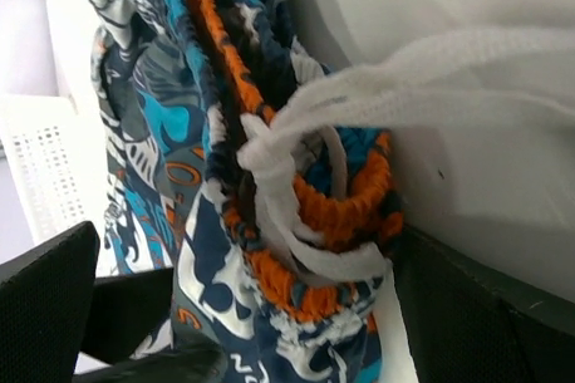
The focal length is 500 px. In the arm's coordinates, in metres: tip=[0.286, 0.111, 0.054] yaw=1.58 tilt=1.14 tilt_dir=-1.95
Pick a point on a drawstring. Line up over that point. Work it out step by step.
Drawstring: pixel (401, 92)
Where the gripper would land: (365, 203)
Gap right in the picture ≈ 0.028 m
Gap up in the picture ≈ 0.052 m
Picture right, in the arm's axes = (cos(yaw), sin(yaw)) = (cos(1.58), sin(1.58)) = (-0.009, 1.000)
Picture up, in the arm's axes = (-sin(yaw), cos(yaw)) = (-1.000, -0.009)
Move = gap right · picture right + gap up · picture up = 0.028 · (-0.009, 1.000) + 0.052 · (-1.000, -0.009) = (-0.052, 0.028) m
Goal = tip + move = (0.286, 0.111) + (-0.052, 0.028) = (0.234, 0.139) m
Length of the move = √((-0.052)² + 0.028²) = 0.059 m
Lined up already (within 0.02 m)? 0.059 ≥ 0.02, so no
